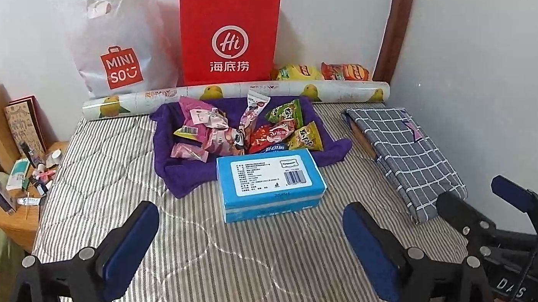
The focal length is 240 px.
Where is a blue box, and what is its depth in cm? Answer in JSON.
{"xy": [270, 183], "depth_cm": 33.7}
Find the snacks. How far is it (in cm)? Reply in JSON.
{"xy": [247, 129], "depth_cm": 44.3}
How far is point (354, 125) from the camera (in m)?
0.54
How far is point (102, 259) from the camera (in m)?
0.06
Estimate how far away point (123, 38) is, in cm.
41.6
